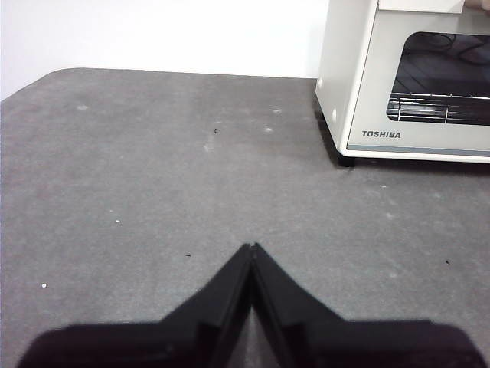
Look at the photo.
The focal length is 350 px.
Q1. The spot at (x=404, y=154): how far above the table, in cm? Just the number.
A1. 3.2

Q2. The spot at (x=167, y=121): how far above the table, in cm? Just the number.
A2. 0.0

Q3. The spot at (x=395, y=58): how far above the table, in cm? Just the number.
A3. 13.0

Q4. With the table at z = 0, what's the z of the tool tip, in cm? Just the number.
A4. 11.6

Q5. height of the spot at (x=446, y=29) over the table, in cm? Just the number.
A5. 15.9

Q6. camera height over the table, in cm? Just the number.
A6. 20.9

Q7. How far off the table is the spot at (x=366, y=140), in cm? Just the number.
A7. 4.3

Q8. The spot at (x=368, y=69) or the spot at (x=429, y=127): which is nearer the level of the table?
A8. spot at (x=429, y=127)

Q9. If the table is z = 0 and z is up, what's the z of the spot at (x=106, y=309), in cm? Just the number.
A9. 0.0

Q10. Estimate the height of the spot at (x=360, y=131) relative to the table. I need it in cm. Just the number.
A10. 5.4

